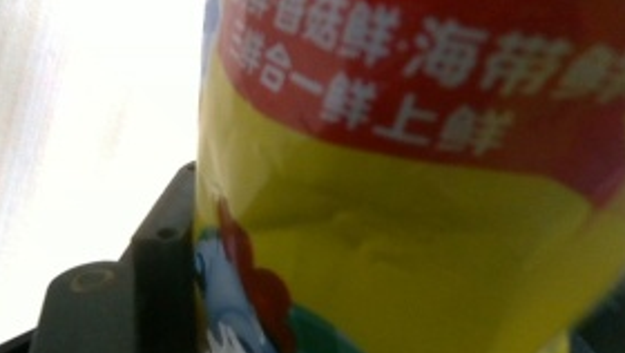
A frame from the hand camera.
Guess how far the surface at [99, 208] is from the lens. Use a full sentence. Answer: Looking through the camera, the surface at [99, 208] is about 229mm away.
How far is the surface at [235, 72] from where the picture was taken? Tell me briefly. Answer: The surface at [235, 72] sits 60mm from the camera.
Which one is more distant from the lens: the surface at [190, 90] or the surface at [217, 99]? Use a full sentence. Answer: When the surface at [190, 90] and the surface at [217, 99] are compared by camera distance, the farther is the surface at [190, 90].
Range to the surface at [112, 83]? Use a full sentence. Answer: Judging by eye, the surface at [112, 83] is 202mm from the camera.
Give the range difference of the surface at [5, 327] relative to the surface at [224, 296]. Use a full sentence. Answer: From the viewpoint, the surface at [5, 327] is farther than the surface at [224, 296] by approximately 139mm.
